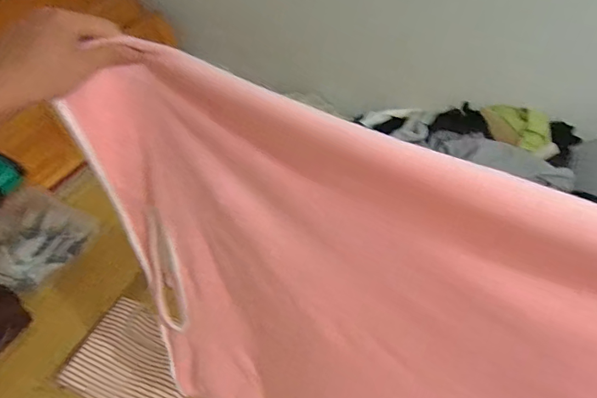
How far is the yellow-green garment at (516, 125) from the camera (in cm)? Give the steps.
Endpoints: (480, 112), (551, 136)
Actual size ≈ 25.2 cm
Size in pixels = sqrt((551 - 480)^2 + (136 - 112)^2) = 75 px
Focal length ≈ 440 px
Depth = focal length * actual size / size in pixels = 440 * 25.2 / 75 = 147.8 cm
